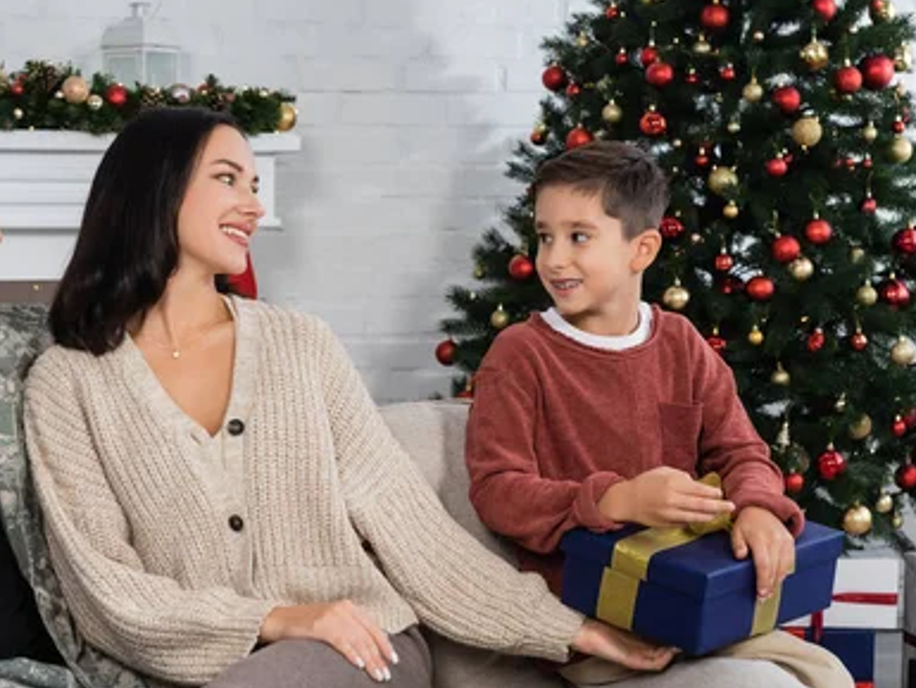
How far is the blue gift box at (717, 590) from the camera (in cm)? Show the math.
Edge pixels: (559, 594), (833, 587)
True size ≈ 34.1 cm
Apparent size = √((833 - 559)² + (594 - 587)²) = 274 px
Focal length ≈ 1680 px
Distance = focal length · true size / apparent size = 1680 · 34.1 / 274 = 209.1 cm
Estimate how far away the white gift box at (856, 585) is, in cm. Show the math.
Edge pixels: (818, 620), (900, 620)
True size ≈ 16.5 cm
Apparent size = 900 - 818 = 82 px
Distance = focal length · true size / apparent size = 1680 · 16.5 / 82 = 338.0 cm
